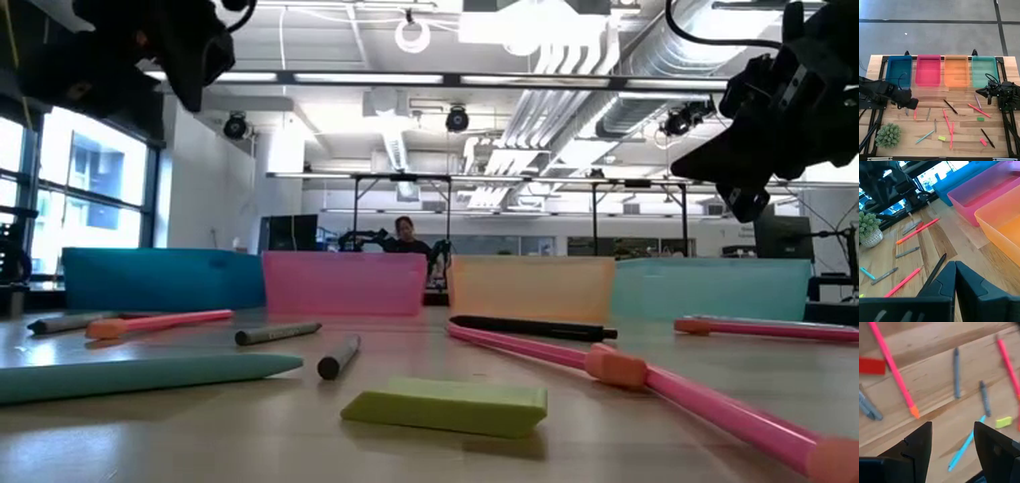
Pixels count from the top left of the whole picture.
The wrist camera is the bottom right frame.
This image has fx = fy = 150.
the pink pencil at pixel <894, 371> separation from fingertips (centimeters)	14.1
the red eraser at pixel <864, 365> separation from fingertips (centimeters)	15.3
